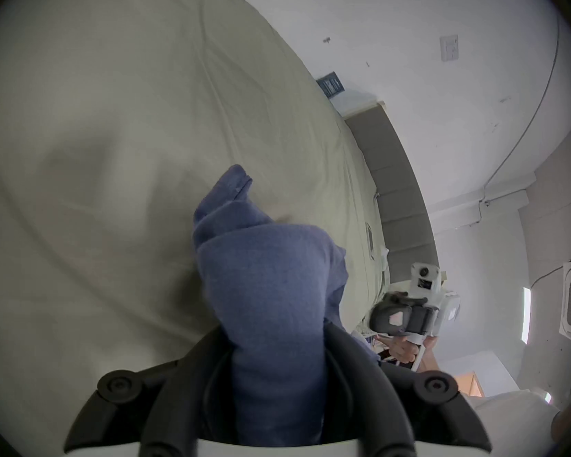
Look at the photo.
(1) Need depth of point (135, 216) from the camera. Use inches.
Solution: Estimated at 3.9 inches.
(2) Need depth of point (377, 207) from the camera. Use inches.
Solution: Estimated at 41.3 inches.
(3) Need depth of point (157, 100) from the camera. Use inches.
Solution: Estimated at 4.7 inches.
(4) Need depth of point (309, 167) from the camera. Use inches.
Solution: Estimated at 14.9 inches.
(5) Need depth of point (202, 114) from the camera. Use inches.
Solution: Estimated at 6.4 inches.
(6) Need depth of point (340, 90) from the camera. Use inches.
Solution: Estimated at 41.2 inches.
